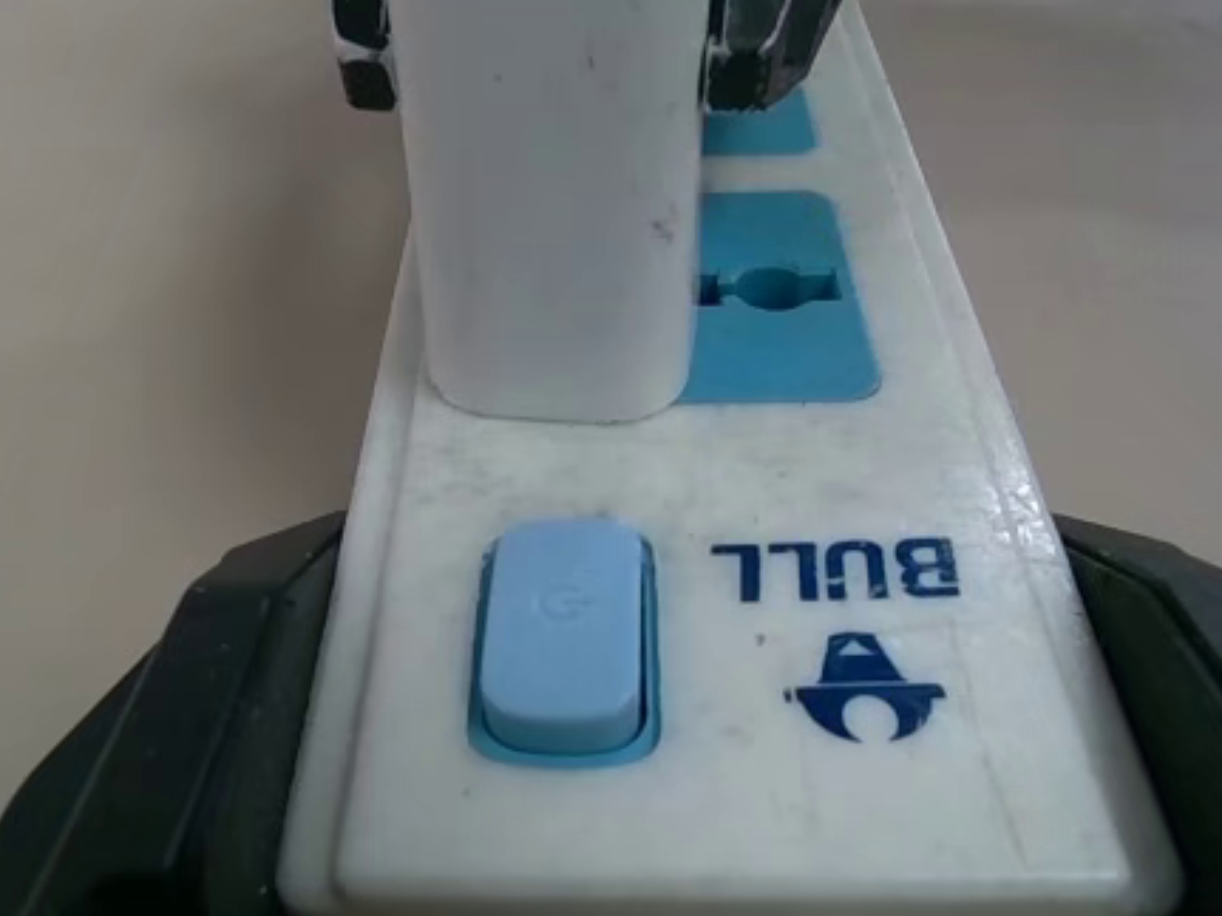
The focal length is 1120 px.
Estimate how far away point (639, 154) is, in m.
0.081
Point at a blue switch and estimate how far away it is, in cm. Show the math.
Pixel: (565, 639)
Opposite edges: (474, 640), (647, 640)
Apparent size = 647 - 474 = 173 px
True size ≈ 1.2 cm
Distance from the camera = focal length · true size / apparent size = 1120 · 1.2 / 173 = 7.8 cm
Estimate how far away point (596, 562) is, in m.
0.083
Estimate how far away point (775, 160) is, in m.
0.129
